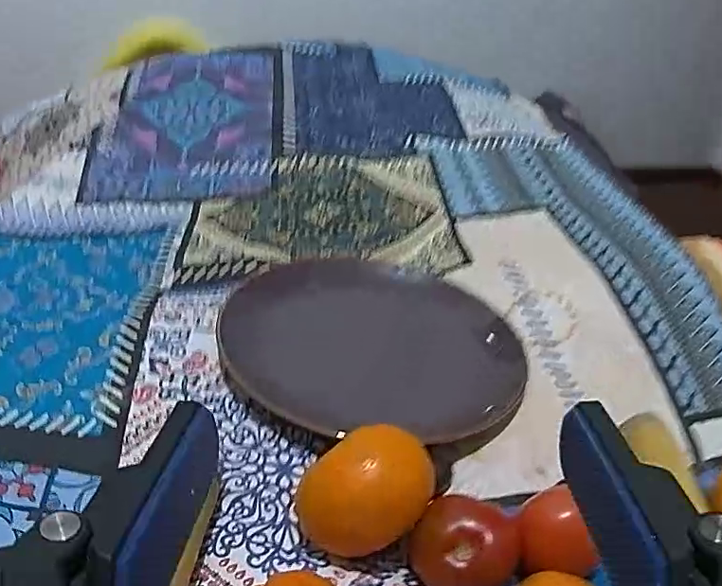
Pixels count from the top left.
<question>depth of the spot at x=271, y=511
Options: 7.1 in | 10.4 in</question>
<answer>10.4 in</answer>
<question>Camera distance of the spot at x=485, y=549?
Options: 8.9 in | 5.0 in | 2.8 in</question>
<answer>8.9 in</answer>
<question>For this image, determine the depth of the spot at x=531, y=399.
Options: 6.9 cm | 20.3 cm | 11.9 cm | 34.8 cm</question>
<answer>34.8 cm</answer>
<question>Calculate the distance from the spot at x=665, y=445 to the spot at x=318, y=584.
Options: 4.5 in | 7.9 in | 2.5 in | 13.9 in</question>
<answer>7.9 in</answer>
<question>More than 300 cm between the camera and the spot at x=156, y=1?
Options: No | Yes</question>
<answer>No</answer>
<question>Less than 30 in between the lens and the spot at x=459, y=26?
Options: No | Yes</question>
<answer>No</answer>
